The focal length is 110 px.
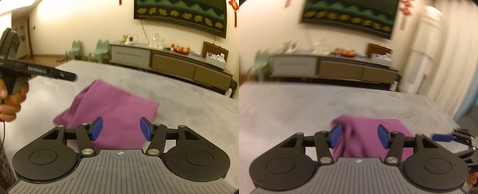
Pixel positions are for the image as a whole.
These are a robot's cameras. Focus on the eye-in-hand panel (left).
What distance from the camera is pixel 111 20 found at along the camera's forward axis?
1.589 metres

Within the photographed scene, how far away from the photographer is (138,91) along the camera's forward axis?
40.9 centimetres

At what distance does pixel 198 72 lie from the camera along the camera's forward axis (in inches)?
43.02

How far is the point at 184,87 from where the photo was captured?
43.6cm

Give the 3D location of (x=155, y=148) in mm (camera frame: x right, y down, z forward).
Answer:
(21, 33, 61)

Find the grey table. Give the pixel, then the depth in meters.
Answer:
(186,104), 0.340 meters

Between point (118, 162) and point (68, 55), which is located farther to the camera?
point (68, 55)

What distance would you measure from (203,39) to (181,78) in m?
0.734

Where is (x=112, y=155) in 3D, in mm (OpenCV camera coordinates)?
(-6, 34, 56)

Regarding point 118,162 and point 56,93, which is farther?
point 56,93

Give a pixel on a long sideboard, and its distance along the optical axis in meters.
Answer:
[171, 65], 1.234 meters

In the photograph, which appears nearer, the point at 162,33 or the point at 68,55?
the point at 162,33

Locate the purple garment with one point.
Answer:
(113,110)

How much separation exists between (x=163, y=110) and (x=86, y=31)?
223.4 centimetres

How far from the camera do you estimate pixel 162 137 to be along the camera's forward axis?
73 millimetres

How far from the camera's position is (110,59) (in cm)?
166.9

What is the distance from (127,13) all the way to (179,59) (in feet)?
3.623

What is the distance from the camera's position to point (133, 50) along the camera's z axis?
1414 mm

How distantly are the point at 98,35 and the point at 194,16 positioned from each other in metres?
1.683

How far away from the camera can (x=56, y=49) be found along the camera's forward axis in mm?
2548
